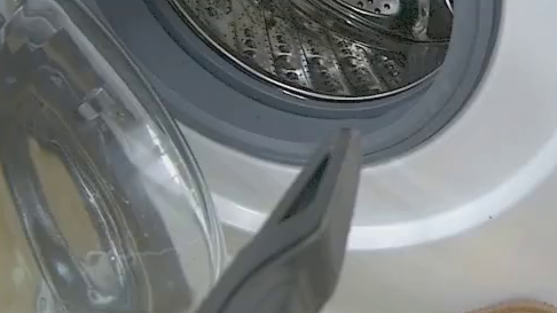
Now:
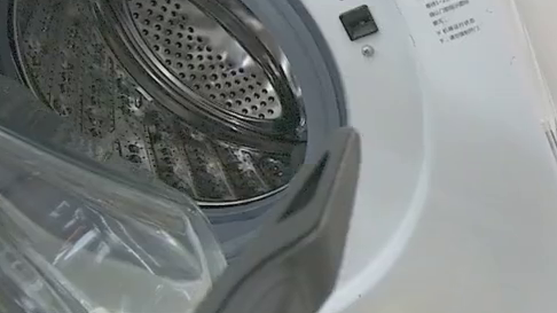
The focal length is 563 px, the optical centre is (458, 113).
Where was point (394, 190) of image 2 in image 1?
[547, 103]
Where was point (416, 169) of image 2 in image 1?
out of view
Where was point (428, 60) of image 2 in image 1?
out of view
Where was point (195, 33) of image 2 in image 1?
out of view
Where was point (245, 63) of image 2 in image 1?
out of view
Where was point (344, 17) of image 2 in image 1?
out of view
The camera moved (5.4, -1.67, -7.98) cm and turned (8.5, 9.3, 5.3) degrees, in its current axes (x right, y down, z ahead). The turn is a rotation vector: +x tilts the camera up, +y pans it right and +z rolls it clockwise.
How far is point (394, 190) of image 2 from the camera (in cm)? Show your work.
In image 1: (547, 103)
Lens distortion: small
Corrected for the turn = (547, 103) rotated by (-8.5, -9.3, -5.3) degrees = (458, 183)
Shift in x = 458 − 394 = 64 px
Pixels from centre = 458 − 458 = 0 px
Depth = (focal length × move right − pixels from centre × move ahead) ÷ shift = (563 × 5.4 − 0 × (-7.98)) ÷ 64 = (3040.2 − 0) ÷ 64 = 3040.2 ÷ 64 = 47.5 cm
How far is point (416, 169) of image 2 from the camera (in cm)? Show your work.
In image 1: out of view, so can't triangulate
Estimated depth ≈ 46.5 cm
